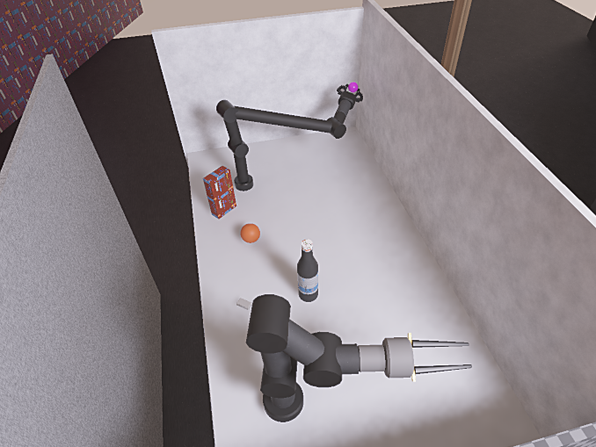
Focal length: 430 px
Query: Tell me the distance between the camera and the ball at 250,233.
1) 1.43 m
2) 2.16 m
Result: 1)
Query: Which has the larger distance to the camera, the box at 220,191 or the bottle at 308,273?
1) the box
2) the bottle
Result: 1)
Query: For my depth test, please say which of the surface at 236,133 and the surface at 180,443 is the farther object.
1) the surface at 180,443
2) the surface at 236,133
Result: 1)
Query: Judging by depth only, is the surface at 20,201 nearer to the viewer than the surface at 218,149?
1) No
2) Yes
Result: 2)
Query: What depth would a depth sensor at the camera report for the surface at 174,79?
1) 2.35 m
2) 1.13 m
3) 1.63 m
Result: 3)
